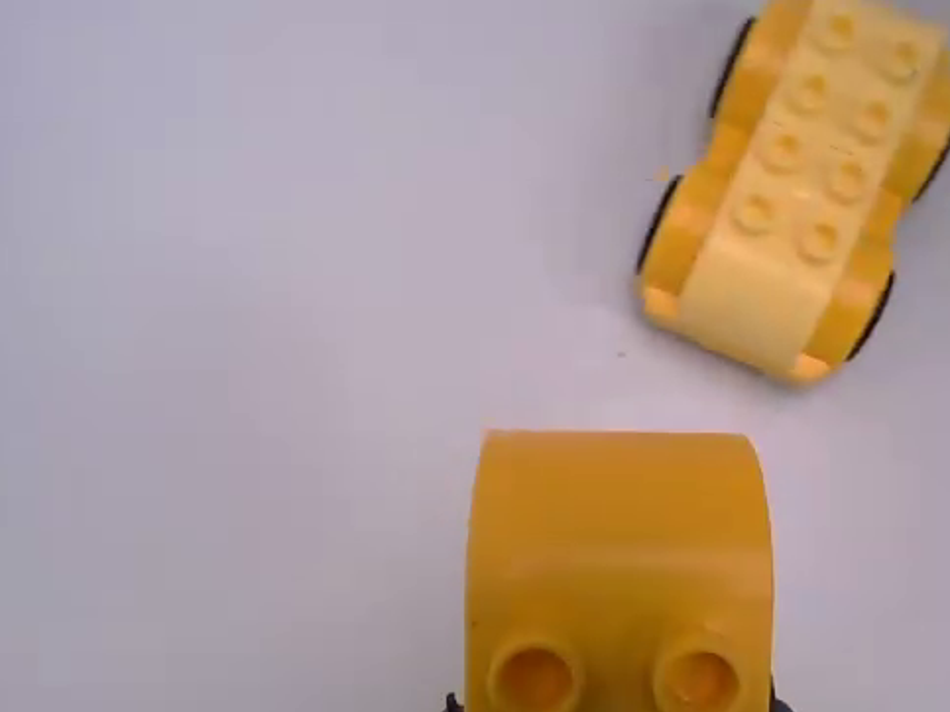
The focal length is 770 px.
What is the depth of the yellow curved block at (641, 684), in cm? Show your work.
Real size: about 3.2 cm
Opposite edges: (466, 683), (769, 685)
Apparent size = sqrt((769 - 466)^2 + (685 - 683)^2) = 303 px
Depth = focal length * real size / apparent size = 770 * 3.2 / 303 = 8.1 cm
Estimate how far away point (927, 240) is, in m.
0.214
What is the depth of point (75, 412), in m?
0.209
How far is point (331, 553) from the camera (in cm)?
20.6
